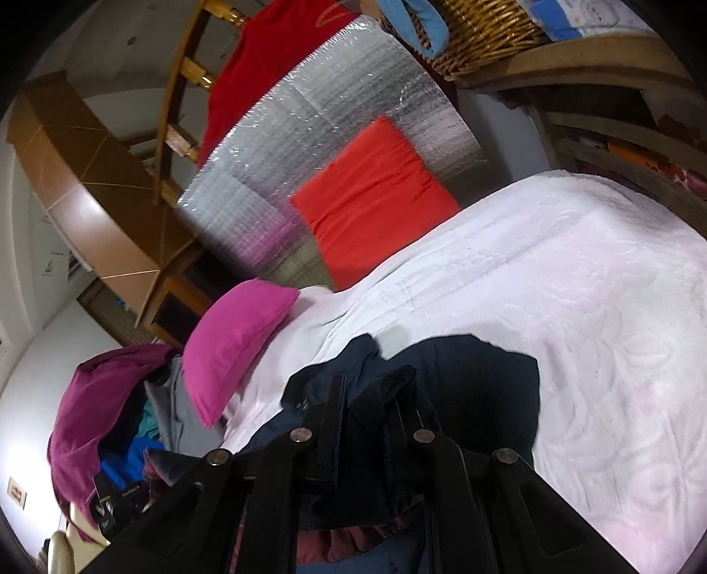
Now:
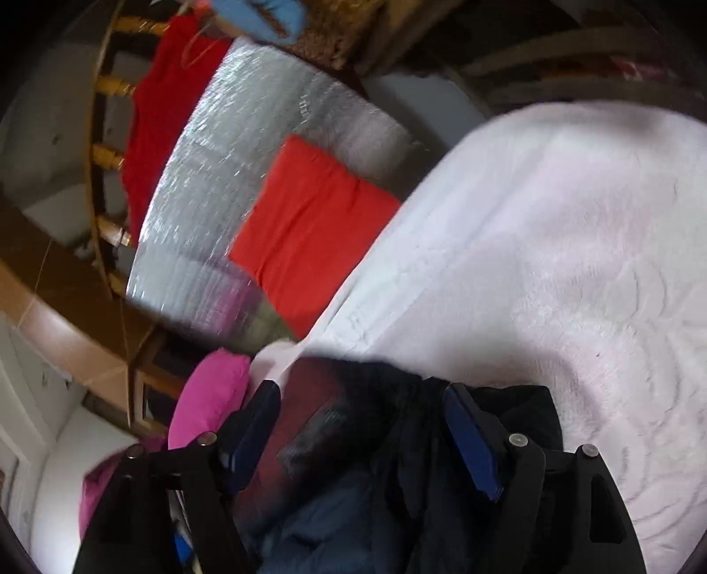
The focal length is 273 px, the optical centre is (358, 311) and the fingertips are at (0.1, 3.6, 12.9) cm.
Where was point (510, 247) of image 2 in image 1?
[534, 273]
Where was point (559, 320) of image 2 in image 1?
[552, 324]
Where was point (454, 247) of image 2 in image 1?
[497, 258]
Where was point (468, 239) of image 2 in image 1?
[508, 257]
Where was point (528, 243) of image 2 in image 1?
[547, 274]
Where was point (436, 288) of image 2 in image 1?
[477, 283]
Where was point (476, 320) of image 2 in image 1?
[499, 312]
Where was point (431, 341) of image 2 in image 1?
[466, 316]
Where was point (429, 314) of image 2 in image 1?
[467, 300]
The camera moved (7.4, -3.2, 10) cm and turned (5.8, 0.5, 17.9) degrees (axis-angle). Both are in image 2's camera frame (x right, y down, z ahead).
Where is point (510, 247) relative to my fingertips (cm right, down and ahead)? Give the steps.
In image 1: (534, 273)
Lens distortion: too large to triangulate
Depth ≈ 20.1 cm
Right of the camera ≈ 13.0 cm
Down from the camera ≈ -5.4 cm
From the fingertips = (right, down, depth) − fingertips = (13.0, -5.4, 20.1) − (0.1, 3.6, 12.9) = (12.9, -9.0, 7.2) cm
Between the fingers? no
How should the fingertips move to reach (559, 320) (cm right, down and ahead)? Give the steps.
In image 1: (552, 324)
Lens distortion: too large to triangulate
Depth ≈ 14.2 cm
Right of the camera ≈ 13.2 cm
Down from the camera ≈ 0.6 cm
From the fingertips = (right, down, depth) − fingertips = (13.2, 0.6, 14.2) − (0.1, 3.6, 12.9) = (13.1, -3.0, 1.3) cm
Between the fingers? no
